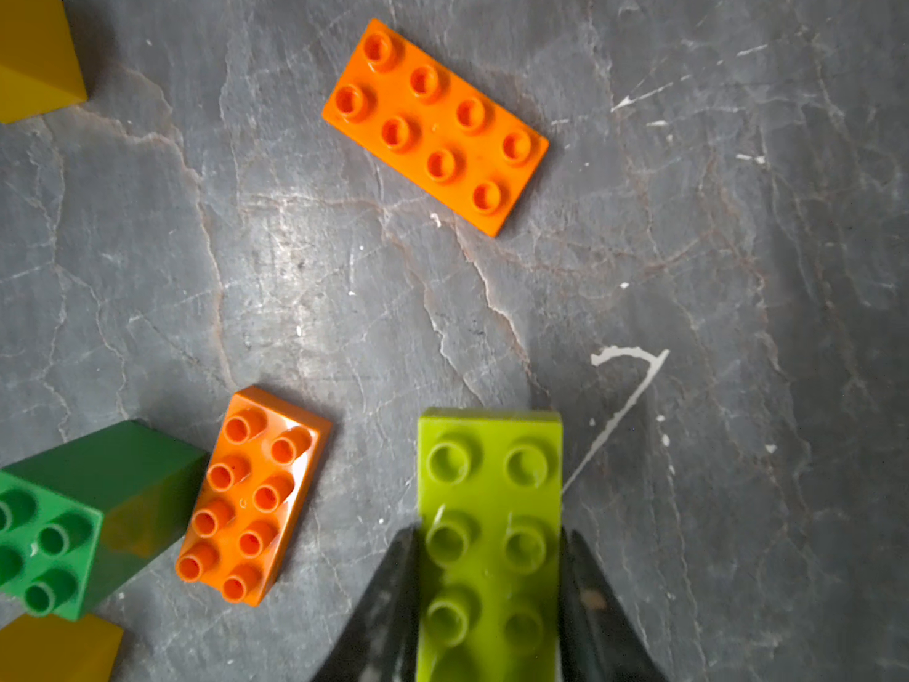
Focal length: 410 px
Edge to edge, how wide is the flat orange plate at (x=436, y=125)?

32 mm

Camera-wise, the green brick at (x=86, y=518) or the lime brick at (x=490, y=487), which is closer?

the lime brick

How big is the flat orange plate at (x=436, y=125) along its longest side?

63 mm

